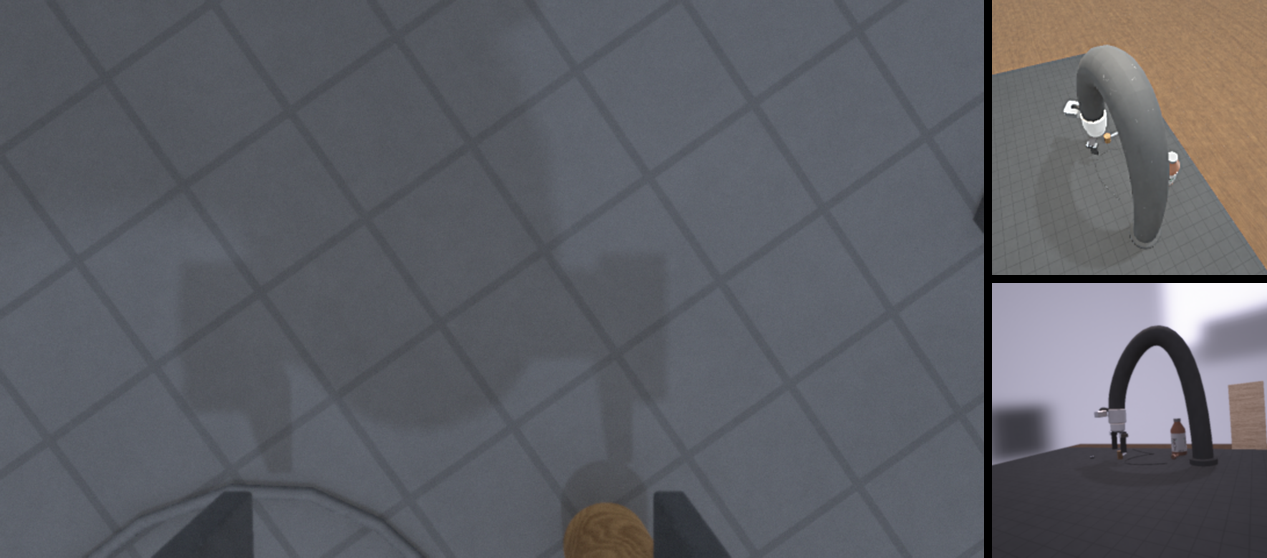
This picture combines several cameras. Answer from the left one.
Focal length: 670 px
The depth at the spot at pixel (793, 296) is 7.1 in.
The depth of the spot at pixel (66, 349) is 6.9 in.
The depth of the spot at pixel (935, 489) is 7.2 in.
The distance between the camera and the spot at pixel (664, 362) comes out to 7.1 in.
